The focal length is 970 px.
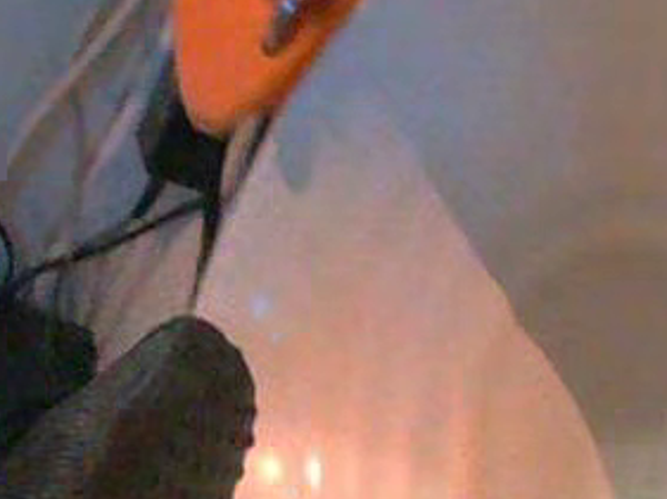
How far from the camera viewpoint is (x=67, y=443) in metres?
0.079

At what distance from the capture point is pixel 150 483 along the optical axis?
8.0cm

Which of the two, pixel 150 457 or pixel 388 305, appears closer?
pixel 150 457

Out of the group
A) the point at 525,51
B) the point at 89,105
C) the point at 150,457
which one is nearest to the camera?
the point at 150,457

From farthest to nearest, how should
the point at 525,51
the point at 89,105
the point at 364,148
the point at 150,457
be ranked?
the point at 89,105 → the point at 364,148 → the point at 525,51 → the point at 150,457

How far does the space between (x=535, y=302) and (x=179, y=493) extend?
4.77 inches

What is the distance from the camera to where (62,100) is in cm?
52.0

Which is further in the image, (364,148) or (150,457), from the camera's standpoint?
(364,148)

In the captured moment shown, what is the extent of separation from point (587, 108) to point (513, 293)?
4.5 centimetres

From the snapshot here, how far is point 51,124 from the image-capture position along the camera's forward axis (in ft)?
1.728

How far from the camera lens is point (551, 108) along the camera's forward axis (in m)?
0.174

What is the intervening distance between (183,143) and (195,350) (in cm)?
39.3

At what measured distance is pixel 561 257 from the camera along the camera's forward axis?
188 mm

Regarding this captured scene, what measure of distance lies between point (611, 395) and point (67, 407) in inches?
4.60

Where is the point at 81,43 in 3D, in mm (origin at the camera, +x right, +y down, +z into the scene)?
(-124, -100, 505)

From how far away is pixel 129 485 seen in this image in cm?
7.6

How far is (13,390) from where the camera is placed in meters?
0.508

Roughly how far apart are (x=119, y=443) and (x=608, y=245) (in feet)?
0.405

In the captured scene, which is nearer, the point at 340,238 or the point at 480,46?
the point at 480,46

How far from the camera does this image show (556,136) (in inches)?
6.96

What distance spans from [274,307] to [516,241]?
0.055 metres

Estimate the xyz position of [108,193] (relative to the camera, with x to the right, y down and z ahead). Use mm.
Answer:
(-121, -28, 545)

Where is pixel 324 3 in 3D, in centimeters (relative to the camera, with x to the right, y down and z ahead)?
(-0.2, -6.0, 24.4)
